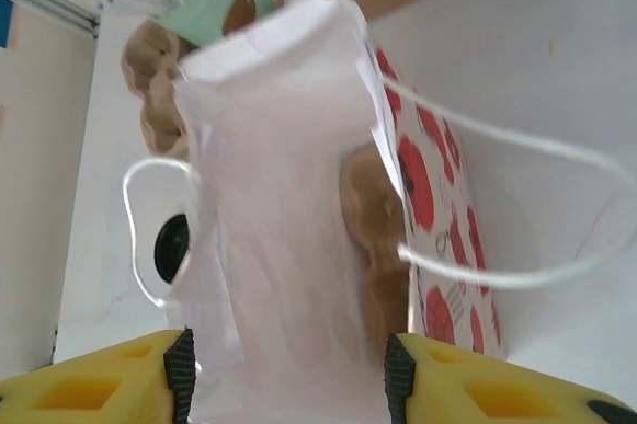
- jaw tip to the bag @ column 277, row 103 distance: 242 mm
